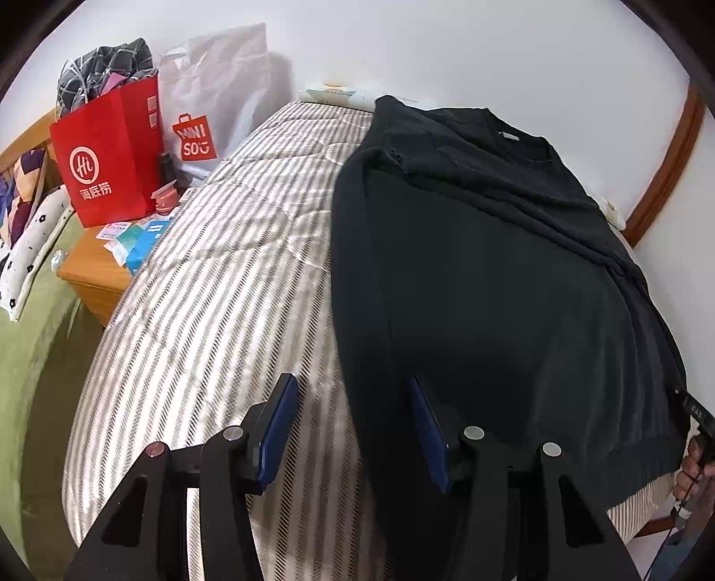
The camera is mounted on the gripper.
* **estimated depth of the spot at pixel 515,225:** 23.9 cm
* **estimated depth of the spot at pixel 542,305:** 18.2 cm
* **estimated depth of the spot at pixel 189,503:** 8.1 cm
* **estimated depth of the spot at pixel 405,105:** 34.5 cm
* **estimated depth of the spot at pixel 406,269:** 17.4 cm
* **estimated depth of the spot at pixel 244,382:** 12.1 cm
